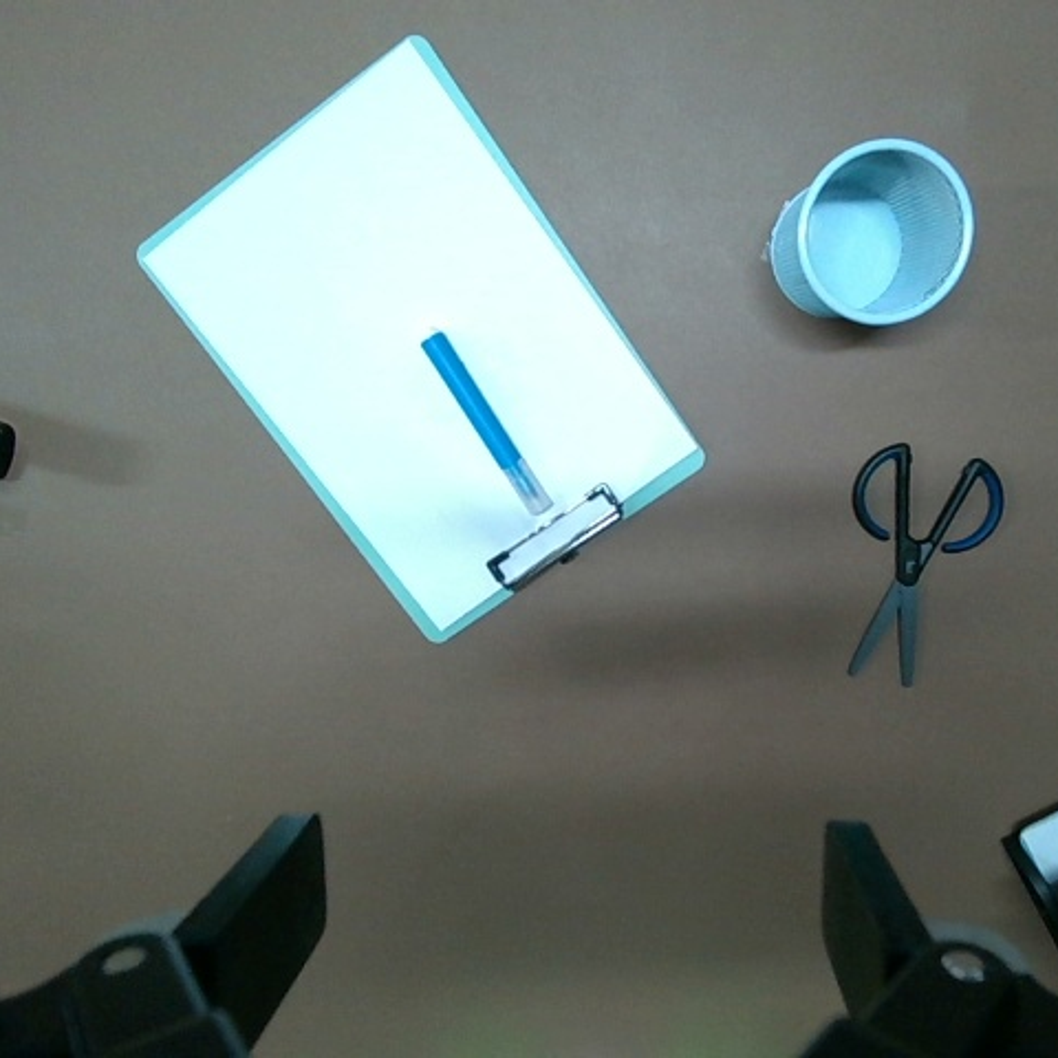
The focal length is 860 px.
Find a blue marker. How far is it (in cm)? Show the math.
Position in the image: (439, 351)
Opposite edges: (430, 335), (543, 512)
Apparent size = sqrt((543 - 430)**2 + (512 - 335)**2) = 210 px
True size ~ 12.9 cm
Depth = focal length * true size / apparent size = 860 * 12.9 / 210 = 52.8 cm
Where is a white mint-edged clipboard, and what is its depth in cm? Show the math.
Position in the image: (380, 230)
Opposite edges: (289, 455), (564, 245)
Apparent size = sqrt((564 - 289)**2 + (455 - 245)**2) = 346 px
True size ~ 22.1 cm
Depth = focal length * true size / apparent size = 860 * 22.1 / 346 = 54.9 cm
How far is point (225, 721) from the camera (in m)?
0.588
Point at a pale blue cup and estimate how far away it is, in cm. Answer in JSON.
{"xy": [869, 243], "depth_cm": 51.7}
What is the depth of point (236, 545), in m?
0.562
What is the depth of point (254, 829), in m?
0.604
